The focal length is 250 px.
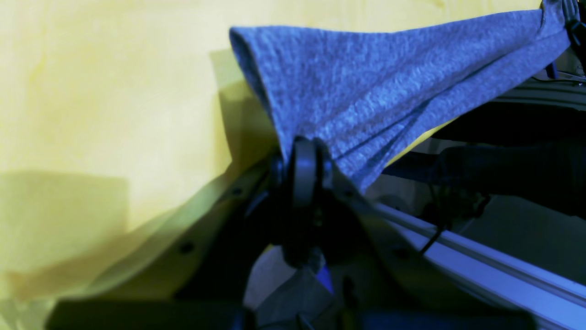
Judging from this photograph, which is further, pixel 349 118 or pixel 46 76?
pixel 349 118

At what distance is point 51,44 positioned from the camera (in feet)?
0.250

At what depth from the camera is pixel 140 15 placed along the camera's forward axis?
86mm

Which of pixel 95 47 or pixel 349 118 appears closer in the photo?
pixel 95 47

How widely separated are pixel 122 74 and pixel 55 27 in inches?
0.81

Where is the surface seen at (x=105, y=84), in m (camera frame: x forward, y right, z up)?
(0.086, -0.067, 0.029)

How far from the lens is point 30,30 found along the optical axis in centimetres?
7.3

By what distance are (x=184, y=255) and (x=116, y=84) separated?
0.068 metres

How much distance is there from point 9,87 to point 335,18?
133 millimetres

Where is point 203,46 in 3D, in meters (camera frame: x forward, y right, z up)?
(0.099, -0.038, 0.049)

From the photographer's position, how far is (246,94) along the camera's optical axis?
114 millimetres

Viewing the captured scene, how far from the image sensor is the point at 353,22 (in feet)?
0.452

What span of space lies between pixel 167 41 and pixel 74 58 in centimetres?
3.0

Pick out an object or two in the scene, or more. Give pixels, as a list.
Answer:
- grey fabric (375, 101)

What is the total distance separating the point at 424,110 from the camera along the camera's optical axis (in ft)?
0.624

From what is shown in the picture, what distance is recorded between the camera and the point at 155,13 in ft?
0.290

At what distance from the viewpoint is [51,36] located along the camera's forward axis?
0.076m
